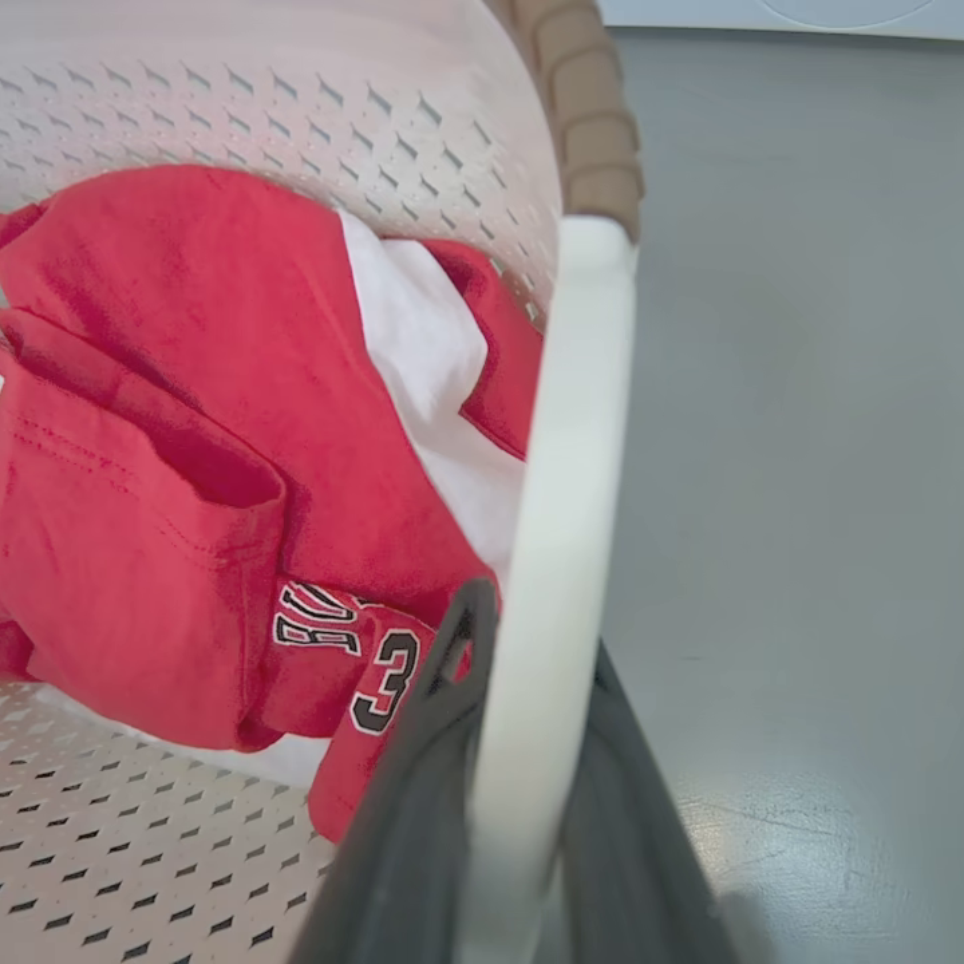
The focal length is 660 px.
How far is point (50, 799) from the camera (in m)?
0.20
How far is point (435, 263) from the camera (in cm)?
16.4
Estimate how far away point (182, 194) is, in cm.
17.5
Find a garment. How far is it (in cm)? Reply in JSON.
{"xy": [205, 557], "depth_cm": 16.3}
